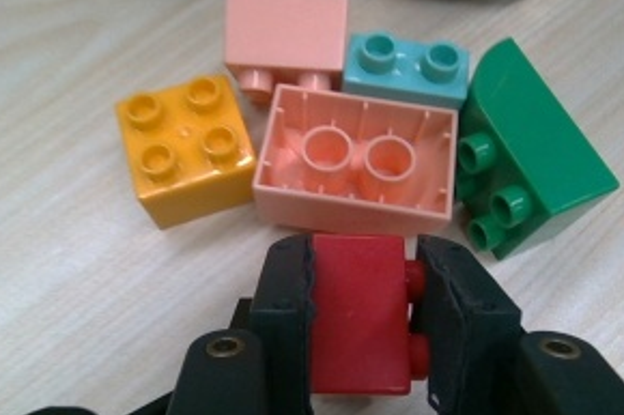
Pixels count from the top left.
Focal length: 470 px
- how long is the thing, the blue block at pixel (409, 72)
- Around 3.1 cm, longest side.
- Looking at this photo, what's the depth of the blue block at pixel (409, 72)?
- Roughly 12.0 cm.
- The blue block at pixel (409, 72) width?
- It measures about 1.6 cm.
